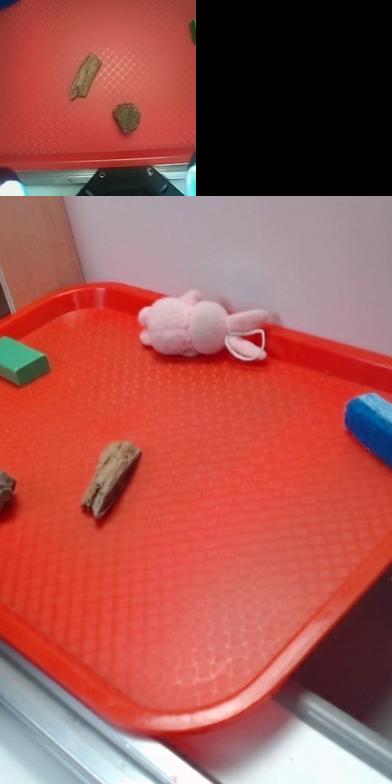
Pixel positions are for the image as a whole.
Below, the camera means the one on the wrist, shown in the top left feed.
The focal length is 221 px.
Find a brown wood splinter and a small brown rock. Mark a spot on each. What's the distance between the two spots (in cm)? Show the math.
Brown wood splinter: pixel (84, 77), depth ~ 29.3 cm
Small brown rock: pixel (126, 117), depth ~ 28.2 cm
Gap in the image plane ~ 7.7 cm
Depth gap = 29.3 - 28.2 = 1.1 cm
Straight-line distance = sqrt(gap in the image plane**2 + depth gap**2) = sqrt(7.7**2 + 1.1**2) = 7.8 cm
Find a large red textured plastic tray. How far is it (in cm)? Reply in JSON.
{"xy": [106, 141], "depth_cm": 29.2}
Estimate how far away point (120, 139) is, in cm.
29.3
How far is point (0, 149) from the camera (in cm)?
28.8
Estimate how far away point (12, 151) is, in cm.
28.8
